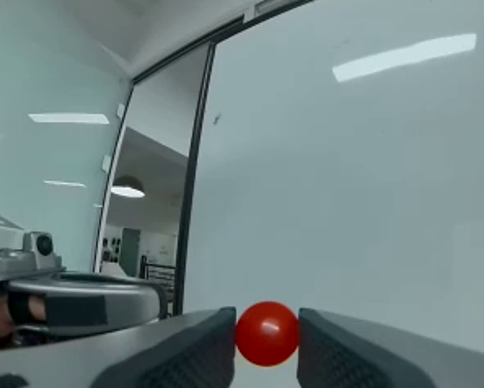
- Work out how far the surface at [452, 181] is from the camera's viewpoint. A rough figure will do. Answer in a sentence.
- The surface at [452, 181] has a depth from the camera of 19 cm.
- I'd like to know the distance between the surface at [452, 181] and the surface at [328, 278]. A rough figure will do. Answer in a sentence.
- Measured in 3D, the distance from the surface at [452, 181] to the surface at [328, 278] is 16 cm.
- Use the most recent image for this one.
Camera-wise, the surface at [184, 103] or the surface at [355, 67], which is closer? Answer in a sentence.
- The nearer to the camera, of the surface at [184, 103] and the surface at [355, 67], is the surface at [355, 67].
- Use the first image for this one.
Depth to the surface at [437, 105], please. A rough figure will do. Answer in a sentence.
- The distance from the camera to the surface at [437, 105] is 21 cm.
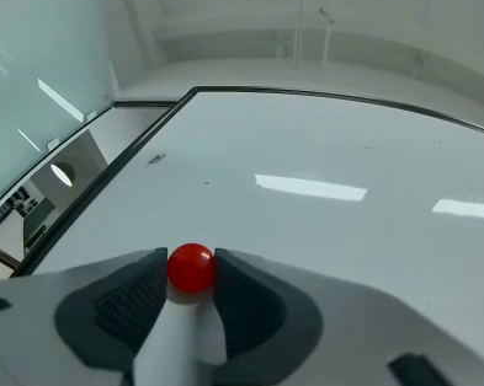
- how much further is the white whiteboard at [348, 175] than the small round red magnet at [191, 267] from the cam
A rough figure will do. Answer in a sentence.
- Depth-wise, the white whiteboard at [348, 175] exceeds the small round red magnet at [191, 267] by 6 cm.
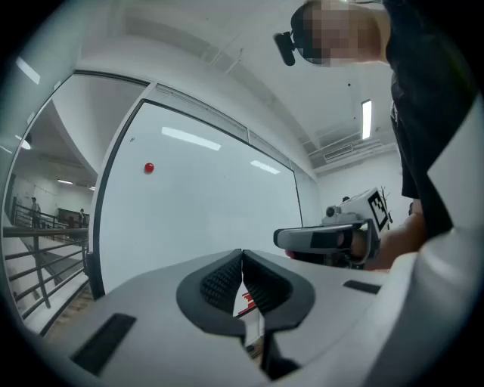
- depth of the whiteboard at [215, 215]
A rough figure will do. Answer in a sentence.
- From the look of it, the whiteboard at [215, 215] is 44 cm from the camera.
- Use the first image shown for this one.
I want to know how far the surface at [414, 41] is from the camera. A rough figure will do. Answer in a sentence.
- From the lens, the surface at [414, 41] is about 24 cm away.
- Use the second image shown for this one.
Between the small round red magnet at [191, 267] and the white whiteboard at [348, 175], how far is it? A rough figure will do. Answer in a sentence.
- The vector from the white whiteboard at [348, 175] to the small round red magnet at [191, 267] has a length of 16 cm.
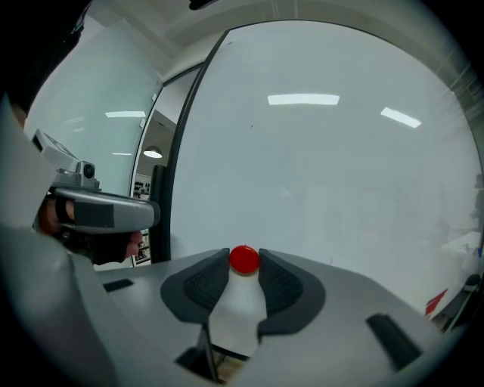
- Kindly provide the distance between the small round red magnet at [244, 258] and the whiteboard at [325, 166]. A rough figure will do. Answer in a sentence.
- The Euclidean distance from the small round red magnet at [244, 258] to the whiteboard at [325, 166] measures 12 cm.
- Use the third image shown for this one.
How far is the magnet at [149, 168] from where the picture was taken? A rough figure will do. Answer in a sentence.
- Relative to the camera, the magnet at [149, 168] sits at a depth of 31 cm.
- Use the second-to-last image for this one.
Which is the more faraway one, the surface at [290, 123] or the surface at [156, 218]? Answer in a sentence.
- Comparing the surface at [290, 123] with the surface at [156, 218], the object at greater depth is the surface at [290, 123].
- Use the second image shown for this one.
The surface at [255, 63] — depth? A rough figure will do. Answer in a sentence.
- Looking through the camera, the surface at [255, 63] is about 151 cm away.
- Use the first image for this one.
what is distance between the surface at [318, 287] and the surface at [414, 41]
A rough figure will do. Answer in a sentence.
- From the surface at [318, 287] to the surface at [414, 41] it is 33 cm.
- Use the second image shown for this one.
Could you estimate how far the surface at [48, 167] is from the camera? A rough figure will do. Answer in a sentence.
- Looking through the camera, the surface at [48, 167] is about 210 cm away.
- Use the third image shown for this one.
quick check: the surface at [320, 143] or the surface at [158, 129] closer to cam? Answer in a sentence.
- Comparing the surface at [320, 143] and the surface at [158, 129], the smaller distance from the camera belongs to the surface at [158, 129].
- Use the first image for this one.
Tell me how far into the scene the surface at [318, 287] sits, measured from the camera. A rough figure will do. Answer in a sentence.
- From the look of it, the surface at [318, 287] is 24 cm from the camera.
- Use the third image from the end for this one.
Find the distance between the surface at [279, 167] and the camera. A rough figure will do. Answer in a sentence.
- The depth of the surface at [279, 167] is 18 cm.
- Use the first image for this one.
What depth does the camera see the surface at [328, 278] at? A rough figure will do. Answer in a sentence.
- The surface at [328, 278] appears at a camera distance of 24 cm.
